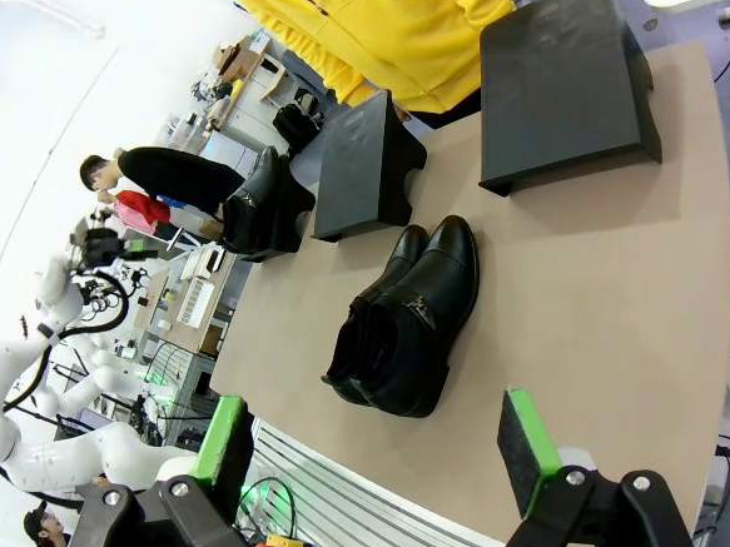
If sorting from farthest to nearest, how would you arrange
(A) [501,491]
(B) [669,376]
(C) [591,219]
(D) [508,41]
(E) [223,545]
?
(D) [508,41], (C) [591,219], (A) [501,491], (B) [669,376], (E) [223,545]

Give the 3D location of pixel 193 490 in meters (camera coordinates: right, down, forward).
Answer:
(-0.040, 0.050, 0.092)

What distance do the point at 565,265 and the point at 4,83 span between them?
4.84 metres

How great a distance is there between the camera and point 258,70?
3.86 metres

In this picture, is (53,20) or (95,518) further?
(53,20)

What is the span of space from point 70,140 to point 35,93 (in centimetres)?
64.4

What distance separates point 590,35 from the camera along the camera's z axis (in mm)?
416

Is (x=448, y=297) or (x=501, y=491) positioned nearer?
(x=501, y=491)

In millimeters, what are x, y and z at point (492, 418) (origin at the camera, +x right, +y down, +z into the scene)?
(137, 155, 456)

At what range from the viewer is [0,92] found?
9.996 ft

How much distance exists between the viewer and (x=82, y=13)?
3335 millimetres

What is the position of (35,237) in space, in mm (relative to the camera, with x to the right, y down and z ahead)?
(-3049, -349, 3423)

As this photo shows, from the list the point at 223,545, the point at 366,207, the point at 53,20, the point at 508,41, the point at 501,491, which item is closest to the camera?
the point at 223,545

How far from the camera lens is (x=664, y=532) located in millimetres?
68

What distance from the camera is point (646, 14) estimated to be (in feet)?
5.38

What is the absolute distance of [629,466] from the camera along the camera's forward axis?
0.32 m

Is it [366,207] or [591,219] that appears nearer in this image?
[591,219]

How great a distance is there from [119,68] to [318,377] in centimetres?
433.7

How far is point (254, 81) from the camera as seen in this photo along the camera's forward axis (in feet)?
12.75

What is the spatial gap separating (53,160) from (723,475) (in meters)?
4.83

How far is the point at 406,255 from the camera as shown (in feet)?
2.07

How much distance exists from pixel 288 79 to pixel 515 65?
3.98 metres

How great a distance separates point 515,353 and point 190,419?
6.414 ft
